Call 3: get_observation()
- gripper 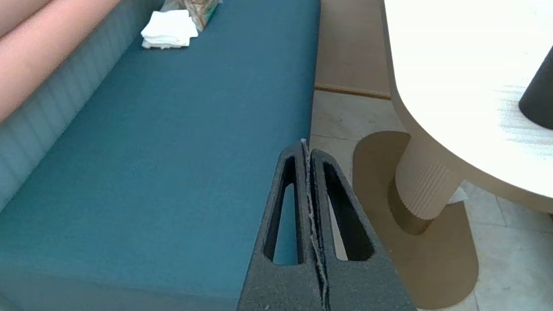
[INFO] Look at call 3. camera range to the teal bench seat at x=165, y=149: 72 cm
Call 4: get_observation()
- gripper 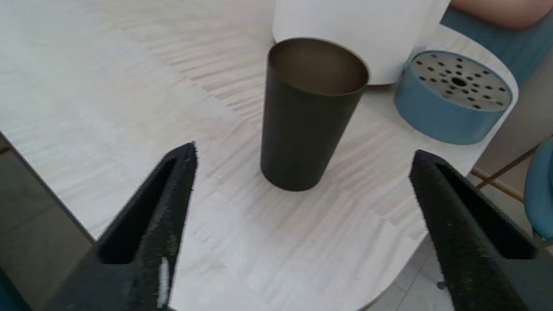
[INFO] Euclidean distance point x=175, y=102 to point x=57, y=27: 23 cm
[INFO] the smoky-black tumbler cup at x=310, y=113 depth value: 27 cm
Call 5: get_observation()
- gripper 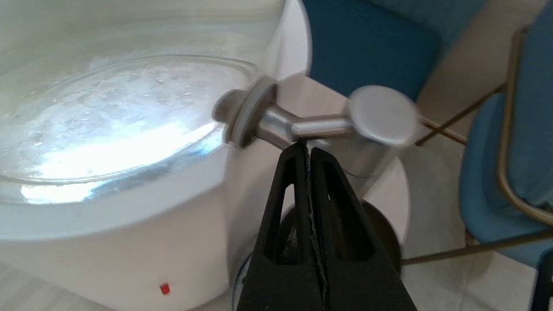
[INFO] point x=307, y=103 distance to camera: 49 cm
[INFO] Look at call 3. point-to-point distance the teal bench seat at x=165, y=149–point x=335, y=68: 111 cm
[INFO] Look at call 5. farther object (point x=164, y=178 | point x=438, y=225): Point x=438, y=225
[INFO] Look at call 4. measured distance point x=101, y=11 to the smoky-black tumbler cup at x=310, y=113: 44 cm
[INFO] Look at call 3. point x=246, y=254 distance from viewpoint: 58 cm
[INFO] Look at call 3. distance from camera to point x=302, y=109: 85 cm
